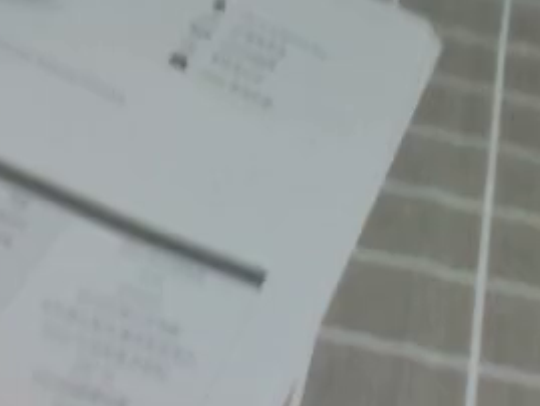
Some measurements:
Query: What depth does the camera see the spot at pixel (508, 117) at?
(1) 228 mm
(2) 381 mm
Result: (2) 381 mm
Query: i need the depth for the spot at pixel (37, 222)
(1) 95 mm
(2) 174 mm
(3) 316 mm
Result: (3) 316 mm
Query: How far is the spot at pixel (57, 308) from me, looking through this camera?
(1) 299 mm
(2) 70 mm
(3) 144 mm
(4) 618 mm
Result: (1) 299 mm
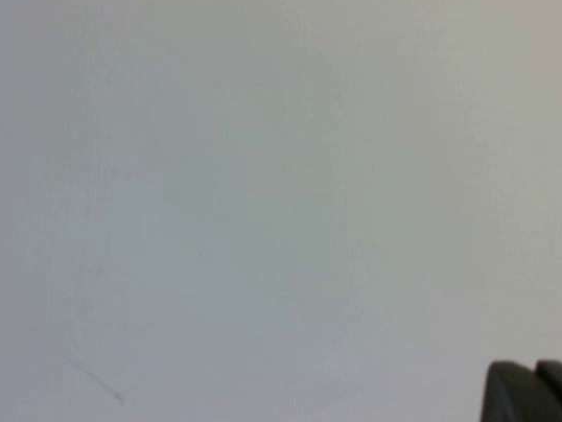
Query: What depth does the camera see the spot at pixel (535, 411) at?
(1) 369 mm
(2) 186 mm
(3) 93 mm
(4) 734 mm
Result: (3) 93 mm
Query: i need the depth for the spot at pixel (532, 404)
(1) 95 mm
(2) 21 mm
(3) 44 mm
Result: (1) 95 mm
Query: How far is the spot at pixel (516, 355) from me, looking through this camera?
(1) 229 mm
(2) 492 mm
Result: (2) 492 mm
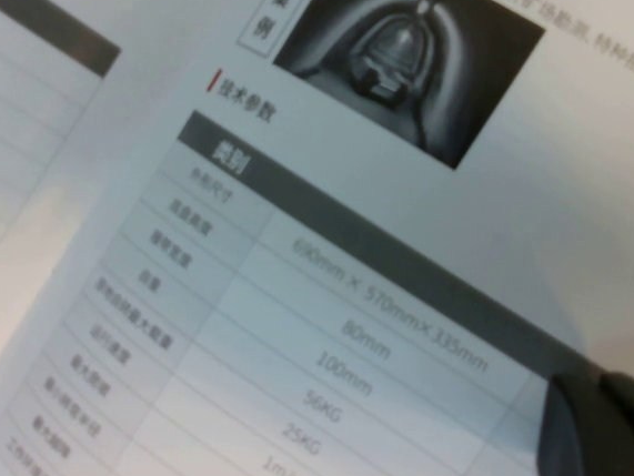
Query: What depth does the camera see the spot at pixel (500, 191) at?
(1) 40 mm
(2) 129 mm
(3) 72 mm
Result: (2) 129 mm
Query: i need the depth for the spot at pixel (345, 139)
(1) 223 mm
(2) 131 mm
Result: (2) 131 mm
Query: How far is the spot at pixel (12, 333) from me, looking through this camera?
(1) 143 mm
(2) 80 mm
Result: (1) 143 mm
